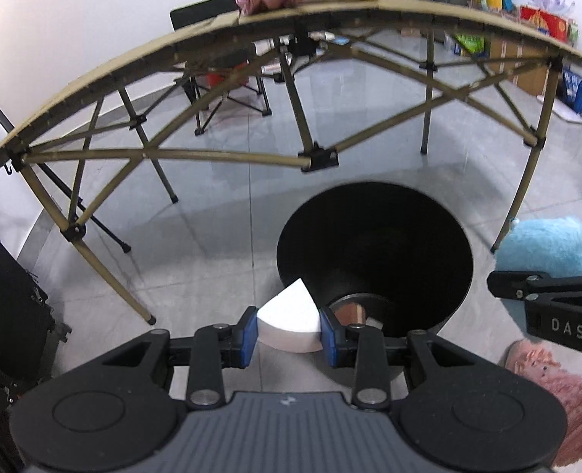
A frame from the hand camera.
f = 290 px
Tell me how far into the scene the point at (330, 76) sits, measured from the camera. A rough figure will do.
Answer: About 145cm.
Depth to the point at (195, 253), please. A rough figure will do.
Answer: About 71cm.
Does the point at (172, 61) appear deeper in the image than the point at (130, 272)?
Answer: No.
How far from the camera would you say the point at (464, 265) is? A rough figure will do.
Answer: About 27cm.
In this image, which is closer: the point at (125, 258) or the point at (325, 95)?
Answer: The point at (125, 258).
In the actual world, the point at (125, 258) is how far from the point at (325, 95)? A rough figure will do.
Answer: About 112cm.
